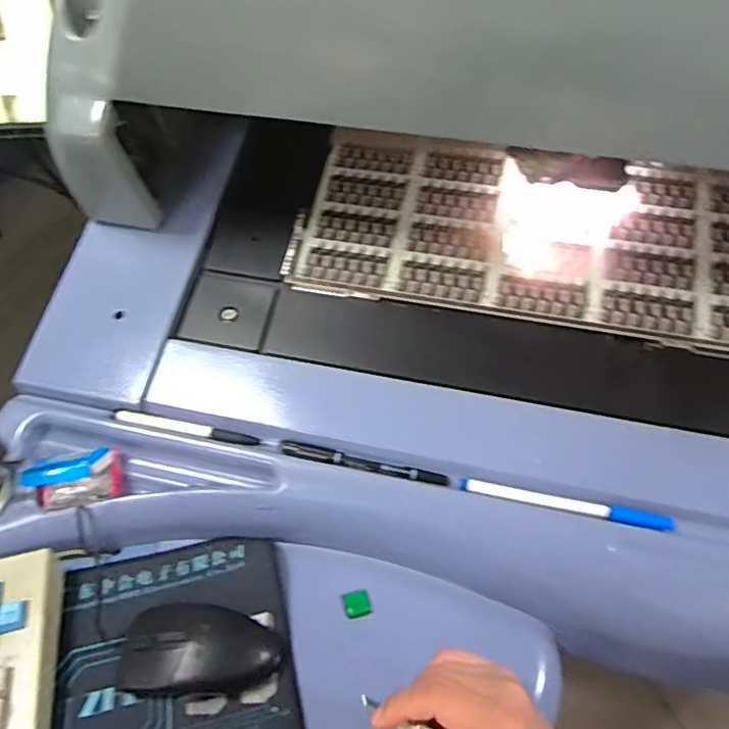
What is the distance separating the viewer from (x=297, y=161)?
592 mm

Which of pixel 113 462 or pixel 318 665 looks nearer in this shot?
pixel 318 665

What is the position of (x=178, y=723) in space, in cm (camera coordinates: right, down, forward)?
(-12.9, 24.9, 40.7)

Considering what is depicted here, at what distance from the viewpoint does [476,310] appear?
20.49 inches

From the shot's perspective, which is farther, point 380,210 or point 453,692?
point 380,210

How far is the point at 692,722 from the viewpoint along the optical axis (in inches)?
45.76

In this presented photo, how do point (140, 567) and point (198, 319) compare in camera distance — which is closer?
point (140, 567)

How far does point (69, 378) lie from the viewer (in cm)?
56.8

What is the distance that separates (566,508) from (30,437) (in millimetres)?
450

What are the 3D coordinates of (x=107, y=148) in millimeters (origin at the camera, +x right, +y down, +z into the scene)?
(-215, -181, 493)

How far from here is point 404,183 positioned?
1.906ft

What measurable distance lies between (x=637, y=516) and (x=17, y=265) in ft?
3.29

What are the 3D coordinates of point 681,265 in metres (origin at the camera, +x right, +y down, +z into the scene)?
(0.282, -0.088, 0.522)

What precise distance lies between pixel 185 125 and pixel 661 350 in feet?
1.60

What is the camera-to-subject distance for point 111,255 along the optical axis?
0.59 m

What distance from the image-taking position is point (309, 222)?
57.0 cm

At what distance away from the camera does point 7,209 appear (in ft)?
3.06

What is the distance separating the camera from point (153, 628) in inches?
17.11

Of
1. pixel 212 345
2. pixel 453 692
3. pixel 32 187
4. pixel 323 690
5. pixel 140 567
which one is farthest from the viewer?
pixel 32 187

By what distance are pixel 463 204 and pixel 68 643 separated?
0.50 meters

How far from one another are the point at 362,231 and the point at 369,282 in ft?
0.19

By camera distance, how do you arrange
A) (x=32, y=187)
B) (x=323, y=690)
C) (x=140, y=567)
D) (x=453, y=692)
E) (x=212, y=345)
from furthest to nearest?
(x=32, y=187) > (x=212, y=345) > (x=140, y=567) > (x=323, y=690) > (x=453, y=692)

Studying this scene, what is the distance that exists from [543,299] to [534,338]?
0.04 m
